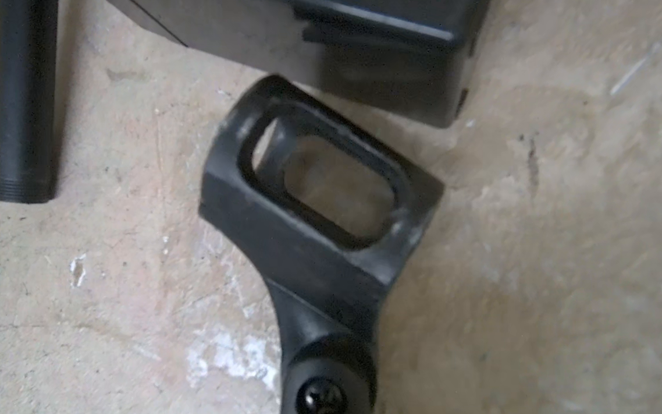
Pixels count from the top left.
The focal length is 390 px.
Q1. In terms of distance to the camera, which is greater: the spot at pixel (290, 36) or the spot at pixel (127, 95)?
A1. the spot at pixel (127, 95)

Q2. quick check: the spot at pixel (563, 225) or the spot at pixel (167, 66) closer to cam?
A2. the spot at pixel (563, 225)

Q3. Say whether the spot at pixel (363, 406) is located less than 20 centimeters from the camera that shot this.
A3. yes

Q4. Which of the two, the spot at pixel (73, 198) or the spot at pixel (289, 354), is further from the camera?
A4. the spot at pixel (73, 198)

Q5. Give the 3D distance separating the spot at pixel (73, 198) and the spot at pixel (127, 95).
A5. about 4 centimeters

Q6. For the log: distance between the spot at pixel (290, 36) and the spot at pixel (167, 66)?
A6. about 6 centimeters

